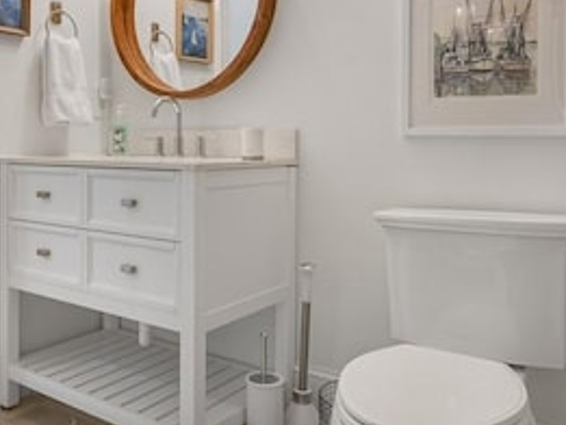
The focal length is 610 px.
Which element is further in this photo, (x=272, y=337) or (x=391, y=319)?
(x=272, y=337)

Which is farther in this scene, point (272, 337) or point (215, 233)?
point (272, 337)

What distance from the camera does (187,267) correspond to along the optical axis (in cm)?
159

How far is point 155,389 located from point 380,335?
0.71 meters

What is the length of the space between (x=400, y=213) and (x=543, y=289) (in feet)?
1.15

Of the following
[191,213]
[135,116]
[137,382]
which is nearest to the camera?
[191,213]

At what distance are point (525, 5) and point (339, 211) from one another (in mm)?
765

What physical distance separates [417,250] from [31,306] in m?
1.38

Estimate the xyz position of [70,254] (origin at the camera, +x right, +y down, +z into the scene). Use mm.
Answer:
(-661, 129, 1826)

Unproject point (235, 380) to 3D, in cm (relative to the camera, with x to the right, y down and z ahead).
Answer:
(-17, 54, 205)

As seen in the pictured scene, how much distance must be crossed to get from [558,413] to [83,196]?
1386mm

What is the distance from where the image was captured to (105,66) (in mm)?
2346

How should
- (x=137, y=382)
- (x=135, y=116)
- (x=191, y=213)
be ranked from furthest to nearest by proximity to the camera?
(x=135, y=116)
(x=137, y=382)
(x=191, y=213)

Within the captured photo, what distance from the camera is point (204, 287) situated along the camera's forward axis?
1.62 meters

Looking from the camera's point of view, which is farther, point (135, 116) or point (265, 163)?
point (135, 116)

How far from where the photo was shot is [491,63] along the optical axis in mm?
1682

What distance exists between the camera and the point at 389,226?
162 cm

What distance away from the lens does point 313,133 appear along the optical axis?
1961mm

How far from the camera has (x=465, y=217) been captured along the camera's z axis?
61.0 inches

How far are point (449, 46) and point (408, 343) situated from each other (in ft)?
2.63

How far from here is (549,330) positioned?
152cm

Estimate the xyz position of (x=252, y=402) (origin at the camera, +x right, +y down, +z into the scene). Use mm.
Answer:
(-101, 529, 1807)

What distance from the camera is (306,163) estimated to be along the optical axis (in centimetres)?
198
